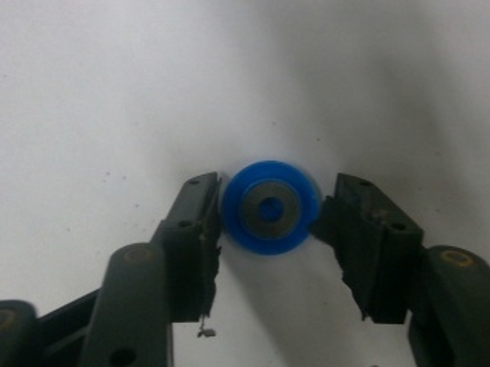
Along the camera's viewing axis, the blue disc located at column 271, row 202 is 102 mm out.
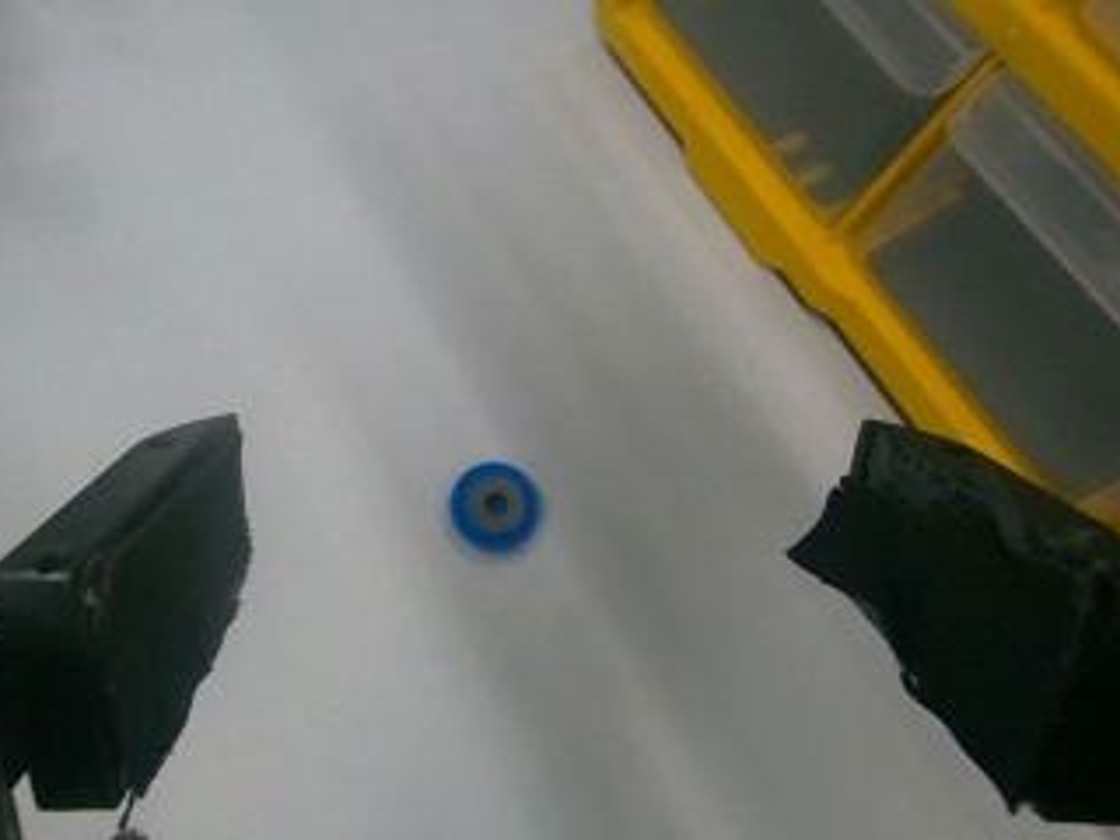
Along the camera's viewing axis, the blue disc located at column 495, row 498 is 246 mm out.
